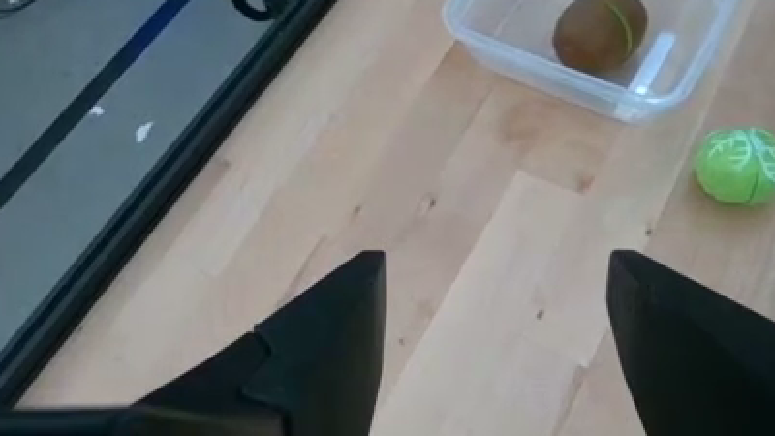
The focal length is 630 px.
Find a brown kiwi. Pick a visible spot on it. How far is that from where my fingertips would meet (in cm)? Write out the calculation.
Where the fingertips would meet: at (502, 284), depth ≈ 11.0 cm
Brown kiwi: at (599, 30), depth ≈ 40.4 cm
Ahead = object depth − fingertip depth = 40.4 − 11.0 = 29.4 cm
Right of the fingertips ≈ 9.0 cm
Down from the fingertips ≈ -11.2 cm
Straight-line distance = √(ahead² + right² + down²) = √(29.4² + 9.0² + (-11.2)²) = 32.7 cm
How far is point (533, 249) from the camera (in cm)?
38.8
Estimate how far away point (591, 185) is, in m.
0.403
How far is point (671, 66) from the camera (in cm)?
43.6
